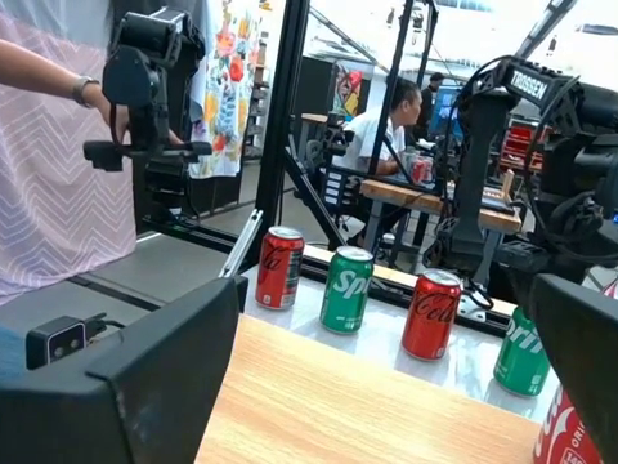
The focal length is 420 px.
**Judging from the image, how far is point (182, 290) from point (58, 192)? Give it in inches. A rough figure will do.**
Looks like 31 inches.

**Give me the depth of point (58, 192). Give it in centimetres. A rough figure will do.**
Maybe 222 centimetres.

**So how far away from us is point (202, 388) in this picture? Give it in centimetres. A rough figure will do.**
Depth: 9 centimetres.

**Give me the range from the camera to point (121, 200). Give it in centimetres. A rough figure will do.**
The depth is 265 centimetres.

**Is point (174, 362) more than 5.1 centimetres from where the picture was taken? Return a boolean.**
true

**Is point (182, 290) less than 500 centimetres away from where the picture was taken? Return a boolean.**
true

